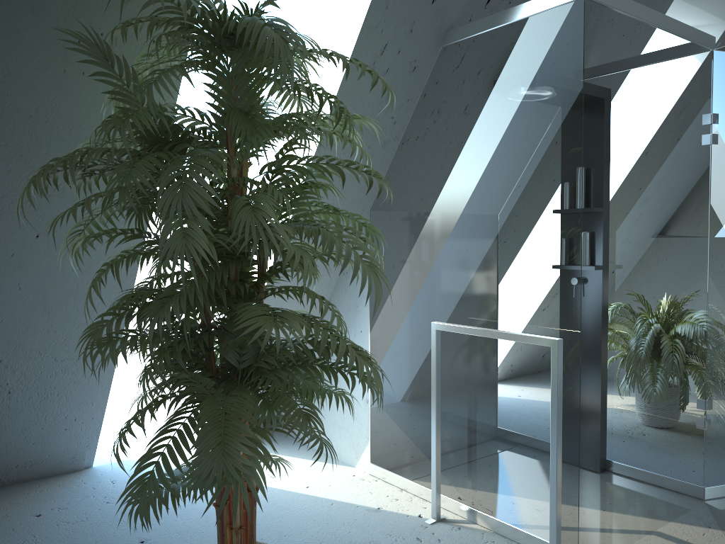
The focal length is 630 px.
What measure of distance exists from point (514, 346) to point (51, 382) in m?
2.06

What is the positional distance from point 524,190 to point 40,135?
175cm

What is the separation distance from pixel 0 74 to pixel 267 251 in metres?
1.20

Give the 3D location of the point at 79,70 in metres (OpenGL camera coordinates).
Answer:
(-0.93, 0.66, -2.05)

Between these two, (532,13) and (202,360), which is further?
(532,13)

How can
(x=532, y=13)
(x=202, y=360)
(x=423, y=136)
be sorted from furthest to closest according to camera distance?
(x=423, y=136) > (x=532, y=13) > (x=202, y=360)

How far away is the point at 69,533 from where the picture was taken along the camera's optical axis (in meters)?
2.61

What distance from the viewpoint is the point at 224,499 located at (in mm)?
1360

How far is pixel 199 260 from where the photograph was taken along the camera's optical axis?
138 cm

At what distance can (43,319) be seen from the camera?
103 inches

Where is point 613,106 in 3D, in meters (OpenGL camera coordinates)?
(1.28, 0.84, -3.20)

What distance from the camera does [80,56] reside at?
2028mm

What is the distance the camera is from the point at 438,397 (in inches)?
105

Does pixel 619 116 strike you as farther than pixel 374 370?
Yes

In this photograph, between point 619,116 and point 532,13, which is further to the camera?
point 619,116

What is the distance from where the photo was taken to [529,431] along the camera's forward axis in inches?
96.3

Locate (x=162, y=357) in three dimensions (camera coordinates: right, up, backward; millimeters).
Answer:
(-520, -222, -1634)

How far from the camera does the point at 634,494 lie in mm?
2985

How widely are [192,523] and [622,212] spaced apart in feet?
8.26

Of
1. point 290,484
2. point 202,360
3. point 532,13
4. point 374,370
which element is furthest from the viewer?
point 290,484

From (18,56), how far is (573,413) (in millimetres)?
2206

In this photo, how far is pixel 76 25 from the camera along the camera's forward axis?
1.97m

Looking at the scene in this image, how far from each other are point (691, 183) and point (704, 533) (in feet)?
5.01
